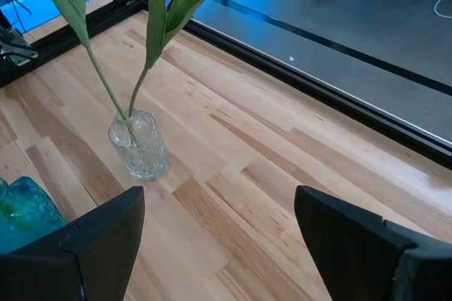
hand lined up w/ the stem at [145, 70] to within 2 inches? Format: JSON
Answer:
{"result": false}
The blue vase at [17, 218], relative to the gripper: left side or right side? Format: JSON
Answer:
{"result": "left"}
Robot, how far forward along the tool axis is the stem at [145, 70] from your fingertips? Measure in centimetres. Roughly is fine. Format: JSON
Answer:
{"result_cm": 19}
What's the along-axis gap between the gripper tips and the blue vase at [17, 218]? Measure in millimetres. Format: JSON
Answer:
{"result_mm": 140}
